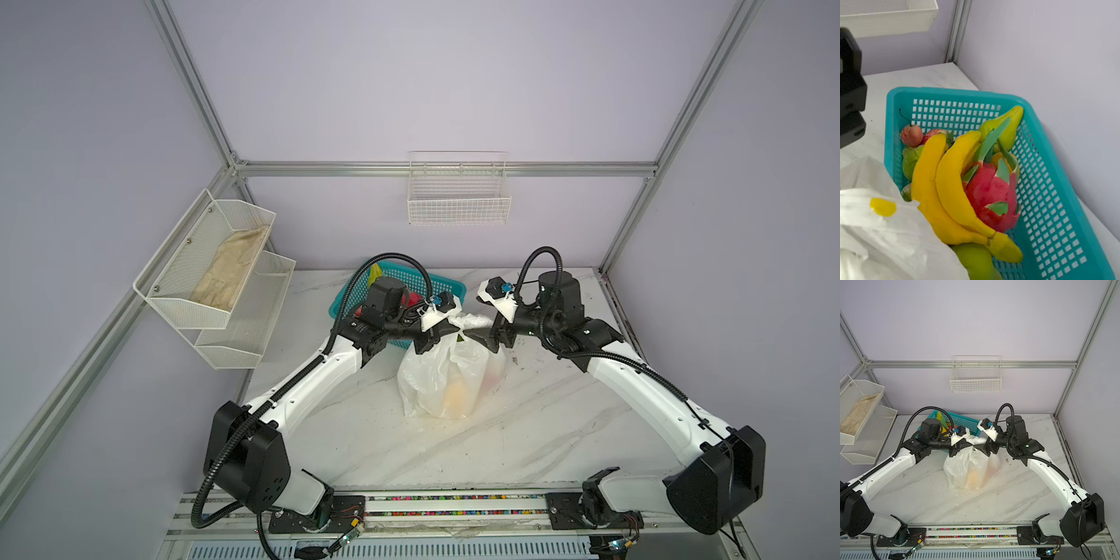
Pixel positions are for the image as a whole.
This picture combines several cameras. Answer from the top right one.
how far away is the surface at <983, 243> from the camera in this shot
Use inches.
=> 13.8 inches
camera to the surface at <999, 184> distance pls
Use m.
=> 0.402 metres
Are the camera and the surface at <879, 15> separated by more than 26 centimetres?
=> yes
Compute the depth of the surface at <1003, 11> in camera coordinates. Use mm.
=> 681 millimetres
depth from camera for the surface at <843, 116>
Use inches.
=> 5.8 inches
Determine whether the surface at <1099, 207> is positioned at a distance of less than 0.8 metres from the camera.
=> yes
